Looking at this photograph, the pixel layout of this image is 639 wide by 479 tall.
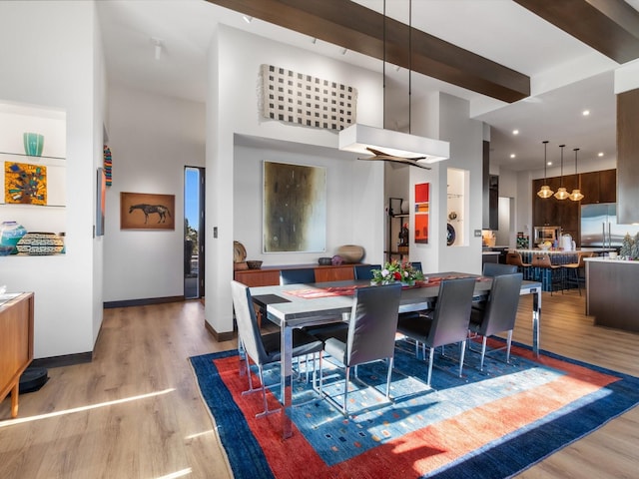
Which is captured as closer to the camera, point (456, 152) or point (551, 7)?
point (551, 7)

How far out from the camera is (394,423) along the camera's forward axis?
234 cm

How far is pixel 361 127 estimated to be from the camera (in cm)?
279

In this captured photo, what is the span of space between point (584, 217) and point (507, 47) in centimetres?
783

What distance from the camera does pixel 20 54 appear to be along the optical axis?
3154 mm

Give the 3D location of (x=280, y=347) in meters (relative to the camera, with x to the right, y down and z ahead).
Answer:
(-0.29, 0.79, 2.57)

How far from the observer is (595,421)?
2369 millimetres

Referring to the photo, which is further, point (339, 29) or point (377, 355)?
point (339, 29)

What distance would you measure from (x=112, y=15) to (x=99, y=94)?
2.89 ft

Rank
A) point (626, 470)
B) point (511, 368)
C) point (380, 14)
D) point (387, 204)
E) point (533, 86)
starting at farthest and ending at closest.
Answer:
1. point (387, 204)
2. point (533, 86)
3. point (380, 14)
4. point (511, 368)
5. point (626, 470)

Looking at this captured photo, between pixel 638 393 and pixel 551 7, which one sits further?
pixel 551 7

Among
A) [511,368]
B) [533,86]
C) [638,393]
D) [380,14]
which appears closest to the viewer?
[638,393]

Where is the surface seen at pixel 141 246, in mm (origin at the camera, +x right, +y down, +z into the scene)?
(-3094, 130, 6113)

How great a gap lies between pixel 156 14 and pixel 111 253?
374cm

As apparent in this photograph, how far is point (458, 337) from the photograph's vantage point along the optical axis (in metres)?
2.98

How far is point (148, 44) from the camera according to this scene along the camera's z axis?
4.54 m

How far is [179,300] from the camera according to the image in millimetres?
6430

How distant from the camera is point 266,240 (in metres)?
5.27

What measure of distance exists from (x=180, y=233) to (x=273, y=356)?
4694mm

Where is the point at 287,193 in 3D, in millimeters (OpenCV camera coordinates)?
(-498, -712, 5402)

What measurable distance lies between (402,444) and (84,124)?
385 centimetres

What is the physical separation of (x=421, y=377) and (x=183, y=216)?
508cm

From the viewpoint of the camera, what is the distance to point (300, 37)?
4383mm
